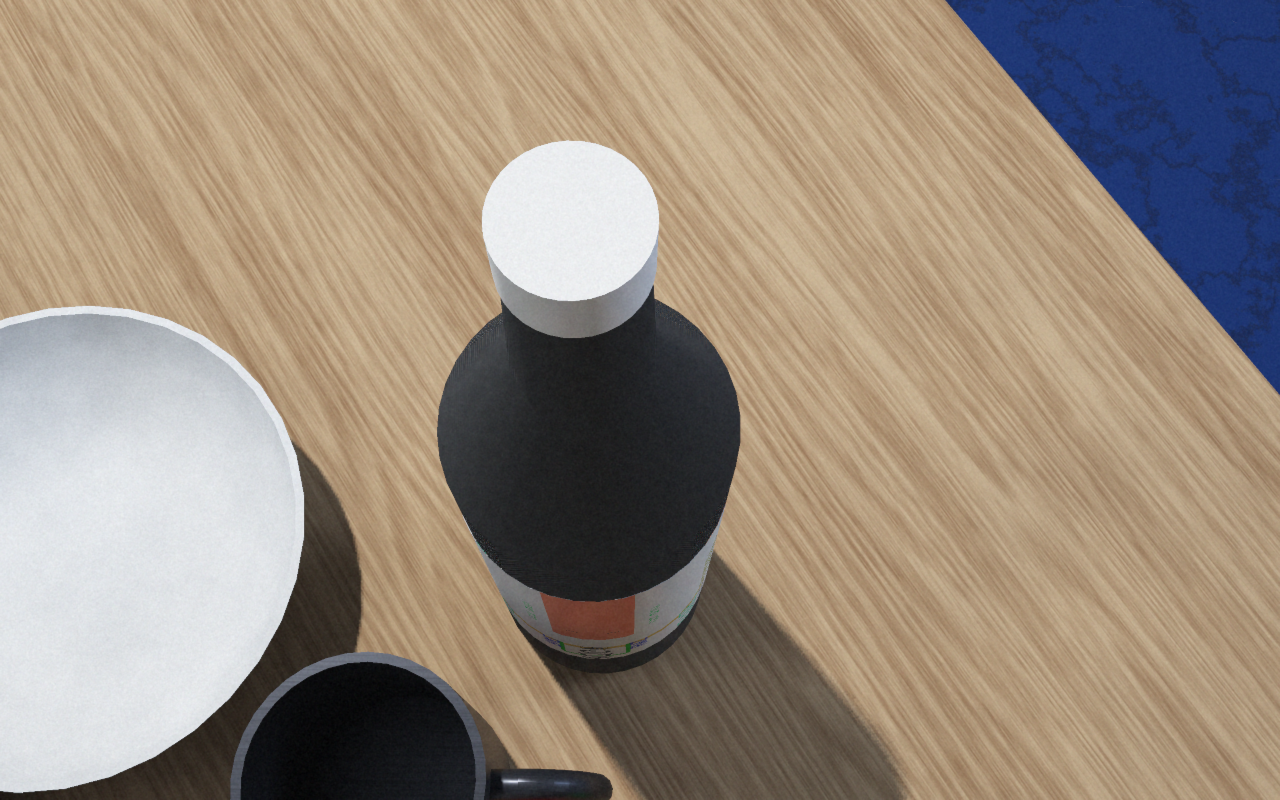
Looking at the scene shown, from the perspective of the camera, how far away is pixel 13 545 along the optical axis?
511 millimetres

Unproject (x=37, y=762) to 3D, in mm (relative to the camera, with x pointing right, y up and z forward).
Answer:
(-205, -123, 459)

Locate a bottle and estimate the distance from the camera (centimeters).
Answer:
(588,417), 28.0 centimeters

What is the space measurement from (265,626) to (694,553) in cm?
18.5

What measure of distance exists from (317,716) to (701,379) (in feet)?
0.705

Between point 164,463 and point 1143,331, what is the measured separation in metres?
0.392

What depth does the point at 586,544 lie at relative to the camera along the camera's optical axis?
1.037 ft

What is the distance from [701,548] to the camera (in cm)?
36.3

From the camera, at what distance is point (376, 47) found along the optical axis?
587 millimetres

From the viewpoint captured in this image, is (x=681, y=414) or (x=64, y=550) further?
(x=64, y=550)

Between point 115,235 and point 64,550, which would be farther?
point 115,235

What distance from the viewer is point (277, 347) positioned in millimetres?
542

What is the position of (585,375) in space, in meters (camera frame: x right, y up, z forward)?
(-0.010, 0.005, 0.259)

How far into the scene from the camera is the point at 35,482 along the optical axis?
0.518 m

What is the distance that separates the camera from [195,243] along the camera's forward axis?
556 millimetres

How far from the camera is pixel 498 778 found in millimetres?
408

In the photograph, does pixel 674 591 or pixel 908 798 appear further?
pixel 908 798

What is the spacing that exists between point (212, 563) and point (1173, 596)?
364 mm
